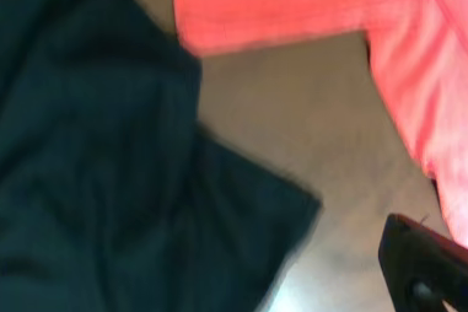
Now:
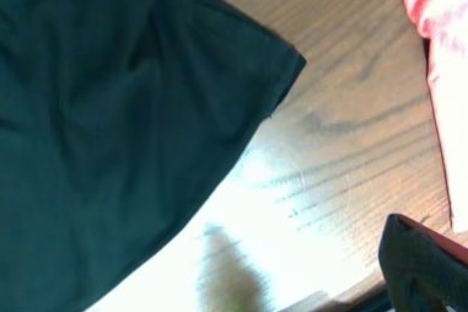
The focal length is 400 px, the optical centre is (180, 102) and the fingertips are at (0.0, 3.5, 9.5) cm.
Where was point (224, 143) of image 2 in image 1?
[254, 281]
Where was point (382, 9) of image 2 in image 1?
[387, 153]
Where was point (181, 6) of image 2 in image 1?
[210, 168]
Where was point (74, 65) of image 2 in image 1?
[117, 220]
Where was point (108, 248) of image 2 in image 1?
out of view
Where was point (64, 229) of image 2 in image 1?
out of view
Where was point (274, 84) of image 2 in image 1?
[296, 226]
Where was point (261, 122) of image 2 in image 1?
[287, 261]
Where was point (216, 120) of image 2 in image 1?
[246, 261]
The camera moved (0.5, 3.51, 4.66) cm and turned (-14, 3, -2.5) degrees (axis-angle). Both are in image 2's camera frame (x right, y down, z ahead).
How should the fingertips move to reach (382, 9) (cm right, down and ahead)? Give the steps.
Same point in image 1: (387, 153)
Lens distortion: small
With the camera's turn undone = (387, 153) rotated by (14, -3, 2.5) degrees = (360, 63)
Shift in y = 63 - 9 = 54 px
Pixels from centre = 63 - 102 = -39 px
Depth = (focal length · move down - pixels from centre · move ahead) / shift = (400 · 3.51 - (-39) · 4.66) / 54 = (1404 - (-181.74)) / 54 = 1585.74 / 54 = 29.4 cm
Right of the camera = (x - centre x) · depth / focal length = (382 - 180) · 29.4 / 400 = 14.8 cm
Down from the camera = (y - centre y) · depth / focal length = (9 - 102) · 29.4 / 400 = -6.8 cm
From the fingertips = (right, down, depth) - fingertips = (14.8, -6.8, 29.4) - (0.0, 3.5, 9.5) = (14.8, -10.3, 19.9) cm
Between the fingers? no
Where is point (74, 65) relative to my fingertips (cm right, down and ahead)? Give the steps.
Same point in image 1: (117, 220)
Lens distortion: small
With the camera's turn undone = (117, 220) rotated by (14, -3, 2.5) degrees = (95, 116)
Shift in y = 116 - 65 = 51 px
Pixels from centre = 116 - 102 = 14 px
Depth = (focal length · move down - pixels from centre · move ahead) / shift = (400 · 3.51 - 14 · 4.66) / 51 = (1404 - 65.24) / 51 = 1338.76 / 51 = 26.3 cm
Right of the camera = (x - centre x) · depth / focal length = (74 - 180) · 26.3 / 400 = -7.0 cm
Down from the camera = (y - centre y) · depth / focal length = (65 - 102) · 26.3 / 400 = -2.4 cm
From the fingertips = (right, down, depth) - fingertips = (-7.0, -2.4, 26.3) - (0.0, 3.5, 9.5) = (-7.0, -5.9, 16.8) cm
Between the fingers? no
